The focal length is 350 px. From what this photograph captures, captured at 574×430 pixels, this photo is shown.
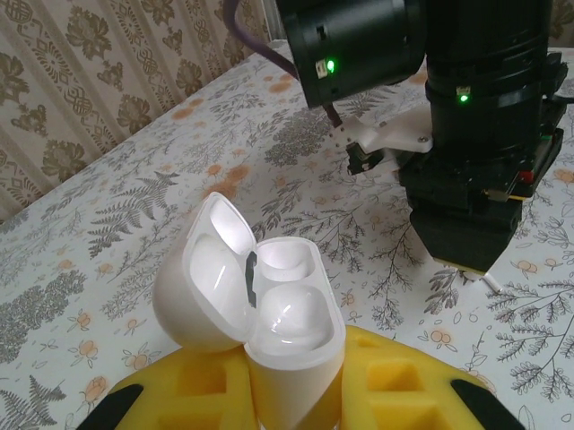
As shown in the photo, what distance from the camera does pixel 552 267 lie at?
10.99 inches

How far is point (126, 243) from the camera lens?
405 millimetres

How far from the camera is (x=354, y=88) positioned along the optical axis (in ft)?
0.56

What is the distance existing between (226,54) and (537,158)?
69.7cm

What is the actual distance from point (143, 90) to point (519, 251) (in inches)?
24.13

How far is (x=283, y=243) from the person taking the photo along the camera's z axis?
0.11 m

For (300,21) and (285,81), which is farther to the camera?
(285,81)

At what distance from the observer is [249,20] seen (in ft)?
2.54

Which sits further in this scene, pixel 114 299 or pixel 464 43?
pixel 114 299

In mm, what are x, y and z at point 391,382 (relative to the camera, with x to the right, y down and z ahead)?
(20, 33, 70)

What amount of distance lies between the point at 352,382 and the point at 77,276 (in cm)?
40.4

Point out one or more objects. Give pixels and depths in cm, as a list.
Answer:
- white charging case (269, 305): 7.8 cm

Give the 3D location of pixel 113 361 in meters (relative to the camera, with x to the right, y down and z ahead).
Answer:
(-0.152, 0.126, 0.298)

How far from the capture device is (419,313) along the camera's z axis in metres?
0.28

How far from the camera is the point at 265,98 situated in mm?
605

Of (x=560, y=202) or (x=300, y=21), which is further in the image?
(x=560, y=202)

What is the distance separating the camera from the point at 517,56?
0.524 ft

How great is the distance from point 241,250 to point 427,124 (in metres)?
0.18
